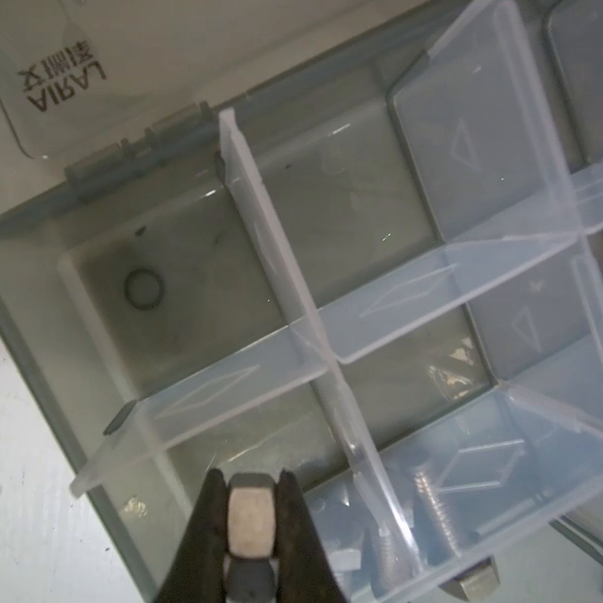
Prompt: Up or down, going by the wrist camera, to point the end effector at the silver nut located at 477,583? Reply in plain English.
Response: Pointing the TCP at the silver nut located at 477,583 means moving it in the image down.

Prompt: Would you say the silver nut located at 477,583 is left or right of the gripper? Reply in plain English.
Response: The side of the gripper that the silver nut located at 477,583 is on is the right.

Prompt: What is the forward (approach-axis) distance from the jaw tips to the silver nut located at 477,583? Reply in plain English.
Response: The gripper's remaining advance to be level with the silver nut located at 477,583 is 0.7 centimetres.

